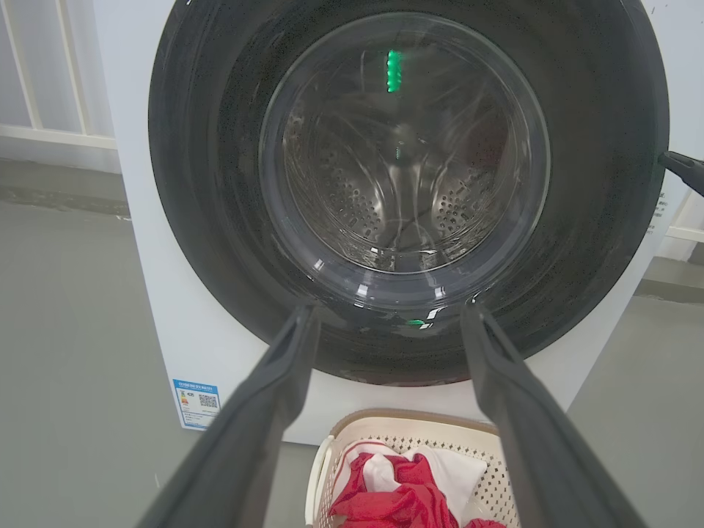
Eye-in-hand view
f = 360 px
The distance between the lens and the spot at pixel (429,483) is 0.422 m.
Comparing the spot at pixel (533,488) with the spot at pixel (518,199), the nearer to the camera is the spot at pixel (533,488).
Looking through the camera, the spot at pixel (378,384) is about 0.457 m away.
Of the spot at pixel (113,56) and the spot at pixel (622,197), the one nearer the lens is the spot at pixel (622,197).
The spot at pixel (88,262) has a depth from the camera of 1.104 m.
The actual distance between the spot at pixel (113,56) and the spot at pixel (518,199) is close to 0.428 m.
